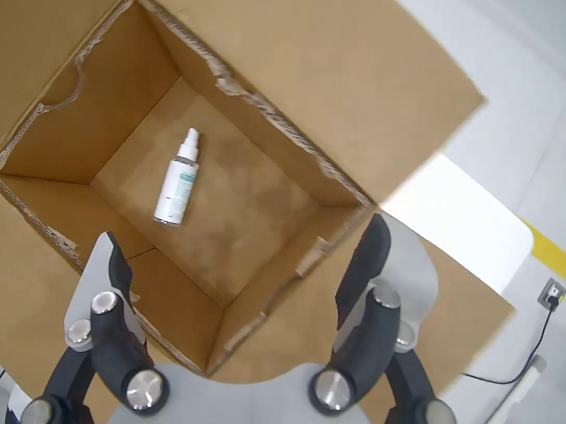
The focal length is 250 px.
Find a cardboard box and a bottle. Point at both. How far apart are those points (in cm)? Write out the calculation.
Cardboard box: pixel (67, 77), depth ≈ 24.1 cm
Bottle: pixel (182, 169), depth ≈ 35.6 cm
Gap in the image plane ≈ 11.6 cm
Depth gap = 35.6 − 24.1 = 11.5 cm
Distance = √(gap in the image plane² + depth gap²) = √(11.6² + 11.5²) = 16.3 cm
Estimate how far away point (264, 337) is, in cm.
22.7
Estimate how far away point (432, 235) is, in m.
0.378
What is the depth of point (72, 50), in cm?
23.0
